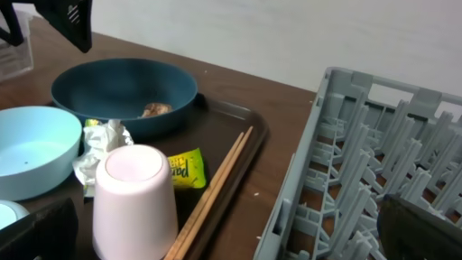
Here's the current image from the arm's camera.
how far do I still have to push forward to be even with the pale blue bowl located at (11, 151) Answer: 0.209 m
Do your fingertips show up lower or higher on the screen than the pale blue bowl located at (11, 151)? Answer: lower
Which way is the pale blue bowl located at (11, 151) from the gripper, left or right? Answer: left
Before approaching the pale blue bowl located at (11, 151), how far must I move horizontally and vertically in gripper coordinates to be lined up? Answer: left: 0.250 m, down: 0.102 m
